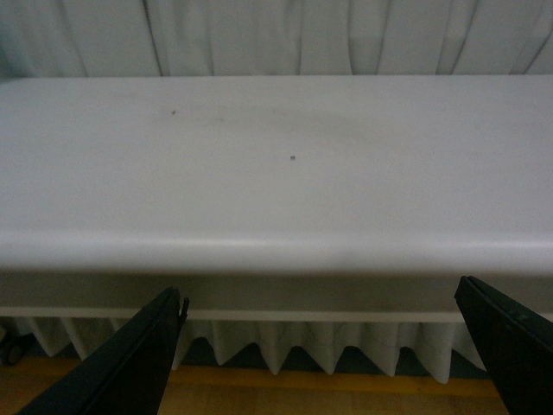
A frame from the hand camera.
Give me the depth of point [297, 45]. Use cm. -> 52.1
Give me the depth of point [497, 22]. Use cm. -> 49.7
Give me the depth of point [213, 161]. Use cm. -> 36.8
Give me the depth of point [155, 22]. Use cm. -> 51.0
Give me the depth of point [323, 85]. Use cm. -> 54.7
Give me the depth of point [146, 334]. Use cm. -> 7.9
